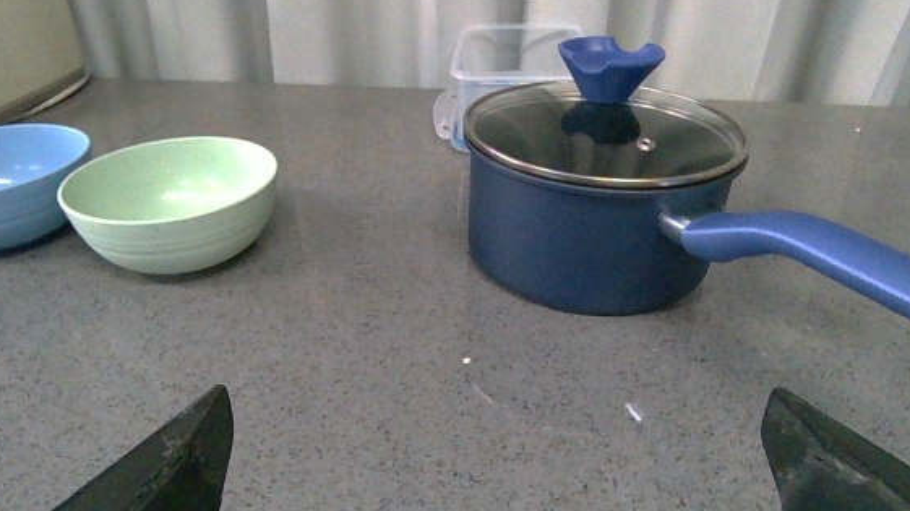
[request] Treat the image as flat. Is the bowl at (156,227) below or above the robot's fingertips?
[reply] above
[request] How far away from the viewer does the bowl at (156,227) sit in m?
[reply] ~0.361 metres
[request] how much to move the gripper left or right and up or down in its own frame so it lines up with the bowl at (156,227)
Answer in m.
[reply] 0.163 metres left, 0.096 metres down
